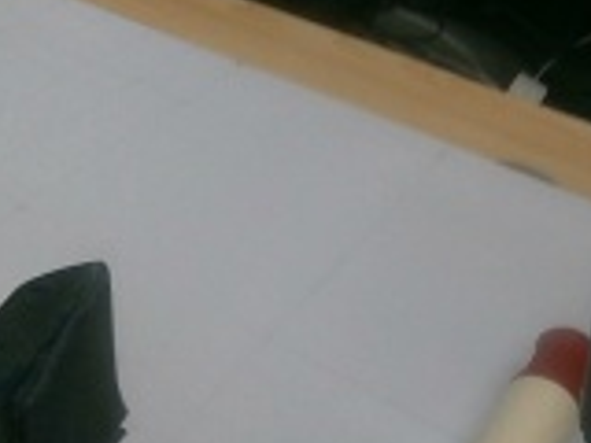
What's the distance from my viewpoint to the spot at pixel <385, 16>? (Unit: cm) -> 193.0 cm
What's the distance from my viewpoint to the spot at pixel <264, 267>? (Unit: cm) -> 30.5 cm
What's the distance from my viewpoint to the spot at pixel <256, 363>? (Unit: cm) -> 26.7 cm
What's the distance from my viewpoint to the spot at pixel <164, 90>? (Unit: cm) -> 39.8 cm
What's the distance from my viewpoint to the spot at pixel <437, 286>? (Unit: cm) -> 30.4 cm
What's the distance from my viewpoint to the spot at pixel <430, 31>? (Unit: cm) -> 190.1 cm
